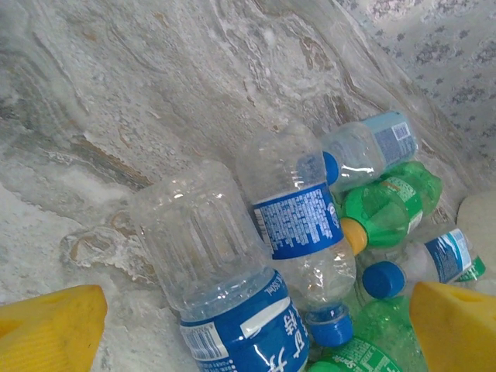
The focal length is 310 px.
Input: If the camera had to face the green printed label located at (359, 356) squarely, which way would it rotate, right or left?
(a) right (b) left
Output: a
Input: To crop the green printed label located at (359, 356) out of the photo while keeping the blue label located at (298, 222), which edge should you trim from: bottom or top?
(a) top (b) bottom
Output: b
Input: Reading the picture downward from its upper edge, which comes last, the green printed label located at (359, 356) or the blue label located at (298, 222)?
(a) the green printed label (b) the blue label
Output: a
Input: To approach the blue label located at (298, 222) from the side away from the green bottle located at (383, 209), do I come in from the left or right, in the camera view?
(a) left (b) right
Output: a
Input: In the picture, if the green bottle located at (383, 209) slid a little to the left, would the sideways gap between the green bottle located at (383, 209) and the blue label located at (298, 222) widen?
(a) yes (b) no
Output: b
